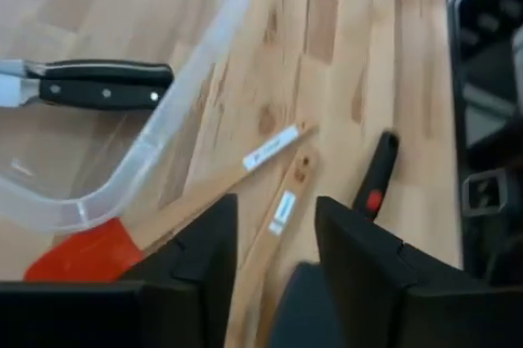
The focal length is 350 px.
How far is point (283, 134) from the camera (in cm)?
35.7
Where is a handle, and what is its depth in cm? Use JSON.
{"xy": [82, 94], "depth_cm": 27.1}
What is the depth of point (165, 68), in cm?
29.1
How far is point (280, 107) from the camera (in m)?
0.373
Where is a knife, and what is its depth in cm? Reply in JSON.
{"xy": [101, 84], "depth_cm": 27.6}
